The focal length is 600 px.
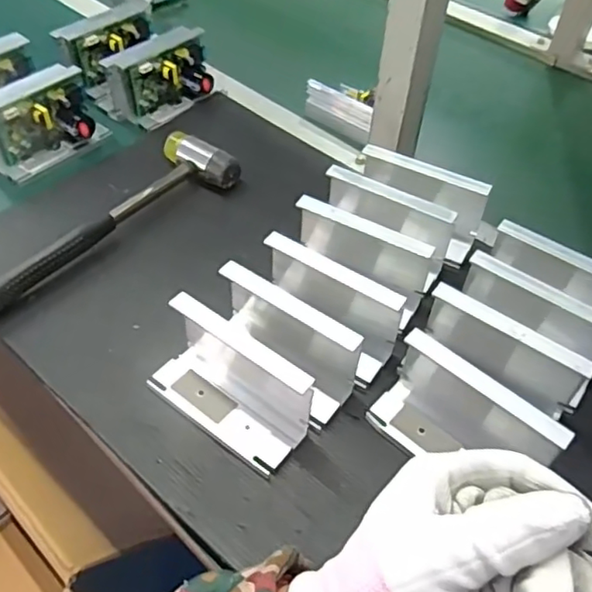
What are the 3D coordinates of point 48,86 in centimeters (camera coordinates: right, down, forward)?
(-27.4, -23.2, 66.2)

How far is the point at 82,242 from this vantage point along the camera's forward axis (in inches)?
22.32

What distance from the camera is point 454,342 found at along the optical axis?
1.777ft

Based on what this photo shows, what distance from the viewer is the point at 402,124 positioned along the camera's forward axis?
60.1 centimetres

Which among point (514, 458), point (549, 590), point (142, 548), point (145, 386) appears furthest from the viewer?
point (142, 548)

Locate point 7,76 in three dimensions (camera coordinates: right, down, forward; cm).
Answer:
(-34.1, -26.0, 70.6)

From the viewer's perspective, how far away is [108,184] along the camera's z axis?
66.0 cm

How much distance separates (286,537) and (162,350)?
0.19 meters

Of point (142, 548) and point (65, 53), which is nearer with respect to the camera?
point (142, 548)

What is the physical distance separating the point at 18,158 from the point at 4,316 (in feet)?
0.76

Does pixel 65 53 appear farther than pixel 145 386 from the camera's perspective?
Yes

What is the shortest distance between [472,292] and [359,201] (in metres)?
0.16

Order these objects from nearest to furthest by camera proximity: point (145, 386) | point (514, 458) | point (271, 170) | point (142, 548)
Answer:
point (514, 458) < point (145, 386) < point (142, 548) < point (271, 170)

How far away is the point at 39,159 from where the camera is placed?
678mm

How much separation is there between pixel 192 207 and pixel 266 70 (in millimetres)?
786

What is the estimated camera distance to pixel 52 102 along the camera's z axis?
66.4cm

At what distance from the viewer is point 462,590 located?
0.23 metres

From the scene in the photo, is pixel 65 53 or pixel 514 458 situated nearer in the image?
pixel 514 458

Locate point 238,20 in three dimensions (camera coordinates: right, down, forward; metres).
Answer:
(-0.126, -0.602, 1.305)

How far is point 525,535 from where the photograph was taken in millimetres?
225

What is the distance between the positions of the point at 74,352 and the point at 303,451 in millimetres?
214

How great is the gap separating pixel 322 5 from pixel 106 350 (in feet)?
3.13

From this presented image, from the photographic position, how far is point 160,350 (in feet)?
1.70
